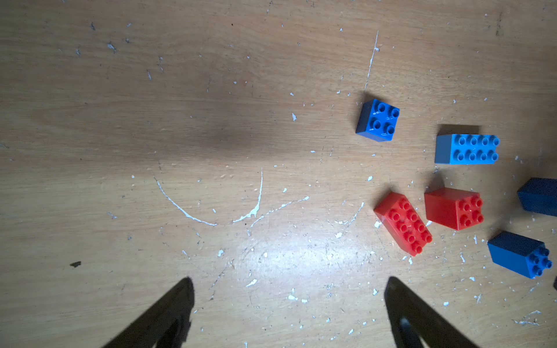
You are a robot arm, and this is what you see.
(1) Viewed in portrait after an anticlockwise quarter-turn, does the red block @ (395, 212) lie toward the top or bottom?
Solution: top
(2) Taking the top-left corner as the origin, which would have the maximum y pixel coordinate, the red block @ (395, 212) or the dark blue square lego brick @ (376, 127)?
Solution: the red block
